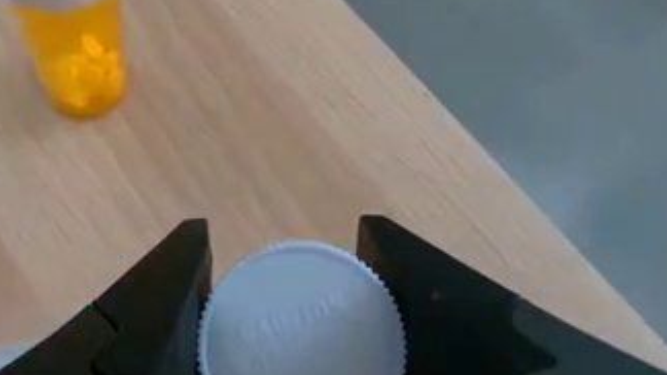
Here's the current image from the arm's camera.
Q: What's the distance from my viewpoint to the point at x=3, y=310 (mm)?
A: 148 millimetres.
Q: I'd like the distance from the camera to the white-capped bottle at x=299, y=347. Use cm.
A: The depth is 7.5 centimetres.
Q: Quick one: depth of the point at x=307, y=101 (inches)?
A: It's 7.2 inches away.
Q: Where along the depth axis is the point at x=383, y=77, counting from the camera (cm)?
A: 19.2 centimetres from the camera.
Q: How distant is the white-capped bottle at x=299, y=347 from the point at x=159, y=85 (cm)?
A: That's roughly 11.7 centimetres.
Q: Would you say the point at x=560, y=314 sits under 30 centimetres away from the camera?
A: Yep.
